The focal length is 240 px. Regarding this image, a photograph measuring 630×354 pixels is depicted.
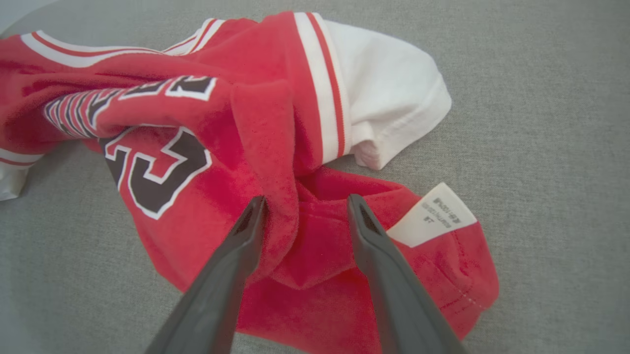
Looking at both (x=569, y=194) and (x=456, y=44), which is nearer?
(x=569, y=194)

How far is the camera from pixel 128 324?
15.0 cm

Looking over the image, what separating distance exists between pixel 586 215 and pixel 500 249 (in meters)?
0.06

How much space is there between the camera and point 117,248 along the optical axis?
165mm

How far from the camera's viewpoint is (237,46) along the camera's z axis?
142 millimetres

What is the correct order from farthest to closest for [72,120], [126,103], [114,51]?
1. [114,51]
2. [72,120]
3. [126,103]

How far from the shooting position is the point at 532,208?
0.443 feet

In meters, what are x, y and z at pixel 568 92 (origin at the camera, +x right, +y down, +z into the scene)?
(0.174, -0.071, 0.158)

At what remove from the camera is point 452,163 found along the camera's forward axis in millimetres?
149

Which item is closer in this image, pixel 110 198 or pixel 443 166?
pixel 443 166

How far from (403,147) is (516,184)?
6.9 cm

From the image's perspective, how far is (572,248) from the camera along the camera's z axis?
0.13 m

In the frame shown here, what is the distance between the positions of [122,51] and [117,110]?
8.3 cm

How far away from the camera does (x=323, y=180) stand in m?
0.15

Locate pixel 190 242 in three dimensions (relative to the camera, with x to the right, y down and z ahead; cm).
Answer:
(-6.0, 2.2, 11.5)

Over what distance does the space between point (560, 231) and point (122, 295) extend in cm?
27.0

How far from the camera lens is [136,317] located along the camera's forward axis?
149 mm

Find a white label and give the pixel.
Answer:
(433, 213)
